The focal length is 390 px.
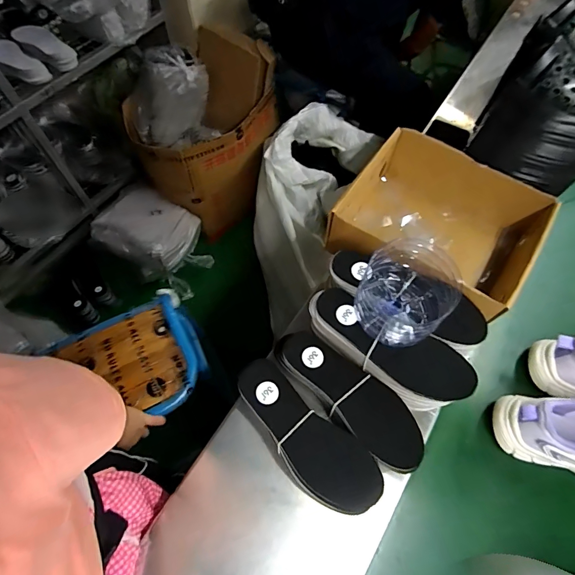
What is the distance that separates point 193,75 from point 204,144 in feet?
0.75

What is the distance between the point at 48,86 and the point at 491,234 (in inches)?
44.17

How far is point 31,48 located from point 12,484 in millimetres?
1276

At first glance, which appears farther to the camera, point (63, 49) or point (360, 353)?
point (63, 49)

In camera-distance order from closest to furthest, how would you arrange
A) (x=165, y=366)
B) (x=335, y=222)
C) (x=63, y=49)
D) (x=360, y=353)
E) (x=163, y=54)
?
(x=360, y=353)
(x=335, y=222)
(x=165, y=366)
(x=63, y=49)
(x=163, y=54)

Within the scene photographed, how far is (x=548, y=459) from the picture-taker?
505 mm

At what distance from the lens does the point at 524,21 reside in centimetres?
93.6

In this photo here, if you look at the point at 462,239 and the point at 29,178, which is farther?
the point at 29,178

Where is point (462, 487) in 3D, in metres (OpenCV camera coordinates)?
(0.245, 0.279, 0.542)

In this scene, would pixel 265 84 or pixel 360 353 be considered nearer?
pixel 360 353

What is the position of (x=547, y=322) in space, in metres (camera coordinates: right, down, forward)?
(0.411, 0.056, 0.617)

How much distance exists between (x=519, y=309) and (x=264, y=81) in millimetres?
992

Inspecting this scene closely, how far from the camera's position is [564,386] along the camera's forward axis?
53.4 cm

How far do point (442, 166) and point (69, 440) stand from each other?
626 millimetres

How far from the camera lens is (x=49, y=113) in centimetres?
137.6

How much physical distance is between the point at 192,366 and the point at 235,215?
2.750ft

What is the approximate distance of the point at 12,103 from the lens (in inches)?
40.04

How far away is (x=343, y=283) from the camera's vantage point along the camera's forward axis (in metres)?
0.51

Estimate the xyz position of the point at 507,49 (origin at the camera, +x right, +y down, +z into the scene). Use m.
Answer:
(0.478, -0.519, 0.850)

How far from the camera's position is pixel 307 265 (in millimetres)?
1048

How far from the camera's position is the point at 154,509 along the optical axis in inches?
19.23

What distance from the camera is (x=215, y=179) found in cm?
124.2

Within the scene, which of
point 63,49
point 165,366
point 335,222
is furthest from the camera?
point 63,49
